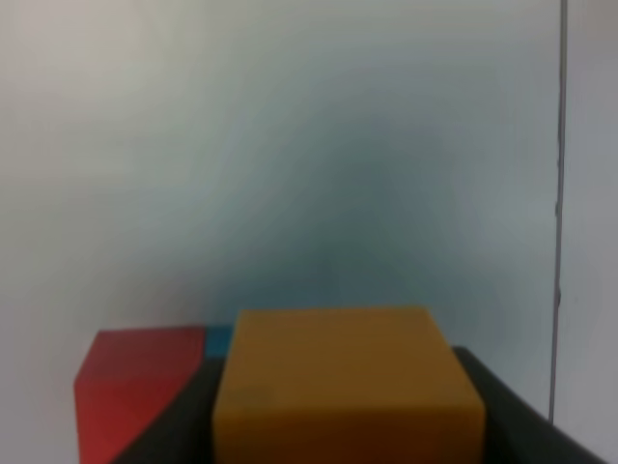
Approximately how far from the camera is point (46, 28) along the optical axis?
0.641 ft

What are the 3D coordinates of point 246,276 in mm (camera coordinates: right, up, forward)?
(-24, -16, 229)

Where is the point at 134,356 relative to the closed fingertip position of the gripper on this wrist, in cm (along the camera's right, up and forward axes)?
(-6.5, -1.1, 8.4)

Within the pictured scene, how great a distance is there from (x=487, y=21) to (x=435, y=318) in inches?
4.71

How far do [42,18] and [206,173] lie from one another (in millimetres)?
73

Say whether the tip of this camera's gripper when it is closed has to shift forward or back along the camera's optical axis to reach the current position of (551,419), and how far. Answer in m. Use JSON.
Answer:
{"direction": "back", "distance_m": 0.032}

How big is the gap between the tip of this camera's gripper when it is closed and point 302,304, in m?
0.12

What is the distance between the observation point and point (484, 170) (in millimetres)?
236

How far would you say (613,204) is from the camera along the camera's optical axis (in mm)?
249

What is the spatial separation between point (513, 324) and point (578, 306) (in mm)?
31

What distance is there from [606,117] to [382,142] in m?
0.09

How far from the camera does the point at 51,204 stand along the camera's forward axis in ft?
0.69

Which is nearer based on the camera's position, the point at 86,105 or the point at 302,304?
the point at 86,105

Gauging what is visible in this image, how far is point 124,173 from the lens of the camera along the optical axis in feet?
0.69

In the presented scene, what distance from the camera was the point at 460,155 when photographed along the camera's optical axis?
9.18 inches

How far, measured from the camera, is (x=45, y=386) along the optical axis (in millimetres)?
223

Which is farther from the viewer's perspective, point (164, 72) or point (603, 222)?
point (603, 222)

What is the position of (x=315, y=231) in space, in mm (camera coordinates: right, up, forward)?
(3, 2, 230)

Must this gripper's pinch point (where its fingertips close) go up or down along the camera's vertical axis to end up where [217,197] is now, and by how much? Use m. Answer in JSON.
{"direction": "up", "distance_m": 0.045}

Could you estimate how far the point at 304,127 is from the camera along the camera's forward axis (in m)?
0.22

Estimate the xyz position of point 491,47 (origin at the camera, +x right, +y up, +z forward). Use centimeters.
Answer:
(7.1, 7.2, 22.5)

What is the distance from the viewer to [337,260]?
0.767 ft

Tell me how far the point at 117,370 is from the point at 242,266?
0.197 feet

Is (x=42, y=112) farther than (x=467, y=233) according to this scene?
No

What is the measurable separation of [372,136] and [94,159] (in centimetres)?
10.3
